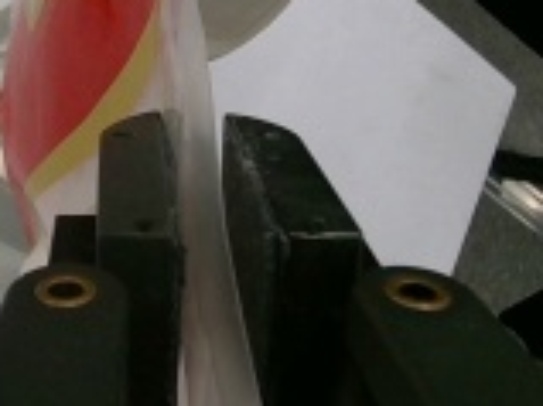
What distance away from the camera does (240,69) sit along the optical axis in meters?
0.410

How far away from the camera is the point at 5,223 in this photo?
227mm

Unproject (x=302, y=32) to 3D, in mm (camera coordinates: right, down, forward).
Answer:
(16, -100, 443)

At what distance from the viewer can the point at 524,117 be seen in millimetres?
1552

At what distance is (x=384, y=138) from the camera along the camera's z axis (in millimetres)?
449

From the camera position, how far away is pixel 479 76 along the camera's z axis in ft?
1.676

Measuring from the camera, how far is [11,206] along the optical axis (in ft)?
0.708

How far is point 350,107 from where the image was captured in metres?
0.443

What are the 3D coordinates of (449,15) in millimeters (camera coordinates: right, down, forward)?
(326, -357, 1480)

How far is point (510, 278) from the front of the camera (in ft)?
4.688

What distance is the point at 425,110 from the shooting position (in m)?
0.474
